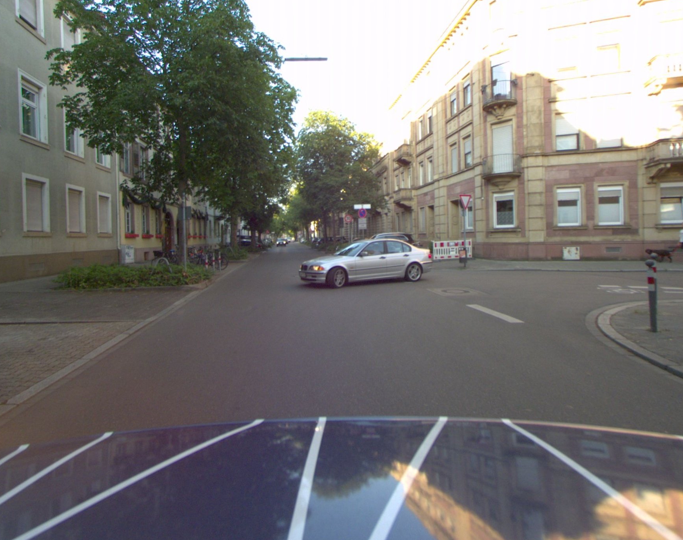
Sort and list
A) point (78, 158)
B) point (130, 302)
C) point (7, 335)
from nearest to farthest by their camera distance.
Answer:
point (7, 335), point (130, 302), point (78, 158)

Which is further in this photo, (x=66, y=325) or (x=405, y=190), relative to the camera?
(x=405, y=190)

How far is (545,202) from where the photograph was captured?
17405 millimetres

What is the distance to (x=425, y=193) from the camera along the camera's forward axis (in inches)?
1061

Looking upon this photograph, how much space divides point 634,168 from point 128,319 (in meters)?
20.7

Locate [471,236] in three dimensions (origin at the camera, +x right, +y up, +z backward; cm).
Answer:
(738, 195, -2070)

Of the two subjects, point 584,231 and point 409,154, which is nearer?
point 584,231

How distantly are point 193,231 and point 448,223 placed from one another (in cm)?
2423

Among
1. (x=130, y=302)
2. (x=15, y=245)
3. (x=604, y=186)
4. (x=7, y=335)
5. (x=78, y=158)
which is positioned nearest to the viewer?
(x=7, y=335)

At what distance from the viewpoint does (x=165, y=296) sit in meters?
10.3

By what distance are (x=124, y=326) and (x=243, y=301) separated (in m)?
2.97

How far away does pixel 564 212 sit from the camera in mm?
17587

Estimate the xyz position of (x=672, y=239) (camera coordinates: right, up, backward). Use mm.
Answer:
(14439, 1415, -16370)

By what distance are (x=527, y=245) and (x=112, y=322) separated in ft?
57.3

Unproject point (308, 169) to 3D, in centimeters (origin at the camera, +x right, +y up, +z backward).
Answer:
(-341, 1024, -3549)

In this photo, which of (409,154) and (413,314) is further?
(409,154)

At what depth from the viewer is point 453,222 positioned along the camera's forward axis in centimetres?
2321

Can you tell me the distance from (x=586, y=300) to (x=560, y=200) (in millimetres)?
10296

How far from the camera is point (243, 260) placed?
23726 mm

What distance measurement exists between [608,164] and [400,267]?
12.7m

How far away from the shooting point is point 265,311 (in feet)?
26.3

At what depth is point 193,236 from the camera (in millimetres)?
33678

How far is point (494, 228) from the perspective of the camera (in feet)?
61.4
